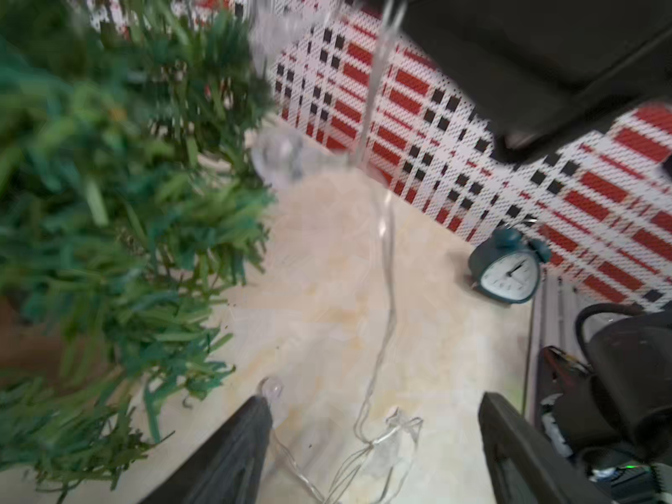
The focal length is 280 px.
Can you tell how far the teal alarm clock at (507,271) is from the camera? Report lengths in centimetres. Answer: 39.3 cm
Give the lateral move that would center the gripper on the teal alarm clock at (507,271). Report lengths in centimetres. Answer: Right by 18.6 cm
